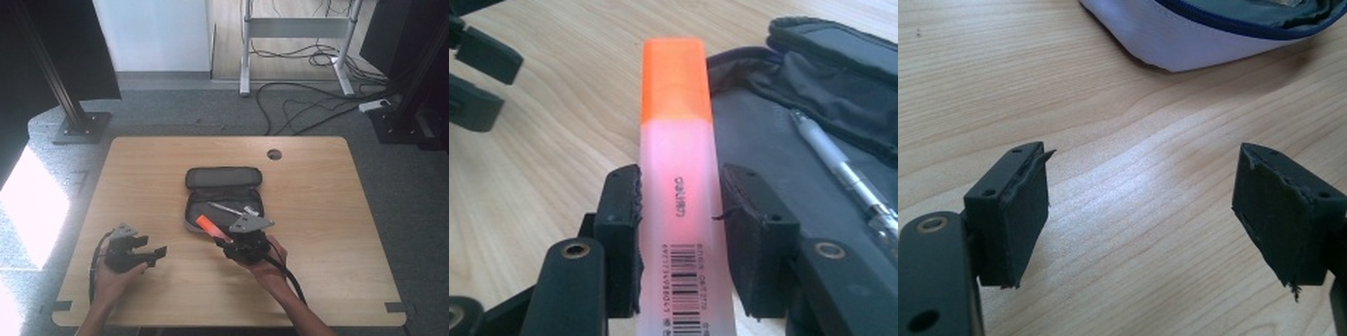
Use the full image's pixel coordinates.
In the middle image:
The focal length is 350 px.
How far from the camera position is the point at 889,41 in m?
0.298

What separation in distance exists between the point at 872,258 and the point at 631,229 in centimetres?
15.7

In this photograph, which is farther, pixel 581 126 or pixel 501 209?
pixel 581 126

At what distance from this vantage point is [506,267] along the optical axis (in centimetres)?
18.3

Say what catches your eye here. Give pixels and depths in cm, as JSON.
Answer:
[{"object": "pen", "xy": [866, 198], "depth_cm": 19.8}, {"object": "orange highlighter", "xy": [681, 214], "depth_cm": 9.0}]

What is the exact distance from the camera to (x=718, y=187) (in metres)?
0.094

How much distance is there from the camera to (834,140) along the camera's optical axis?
0.233 m

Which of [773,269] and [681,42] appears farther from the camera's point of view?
[681,42]

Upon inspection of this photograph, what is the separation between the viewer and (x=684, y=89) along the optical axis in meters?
0.114

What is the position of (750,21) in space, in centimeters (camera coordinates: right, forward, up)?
(7.5, 34.8, 14.3)

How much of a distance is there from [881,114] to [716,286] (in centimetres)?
20.1

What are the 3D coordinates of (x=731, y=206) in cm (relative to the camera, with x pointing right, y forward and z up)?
(1.4, 8.6, -0.9)

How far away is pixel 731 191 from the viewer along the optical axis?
0.087 meters

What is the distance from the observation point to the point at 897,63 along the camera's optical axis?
0.245m

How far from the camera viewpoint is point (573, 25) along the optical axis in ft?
1.146

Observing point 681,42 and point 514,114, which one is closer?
point 681,42

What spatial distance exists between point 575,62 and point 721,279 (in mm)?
274
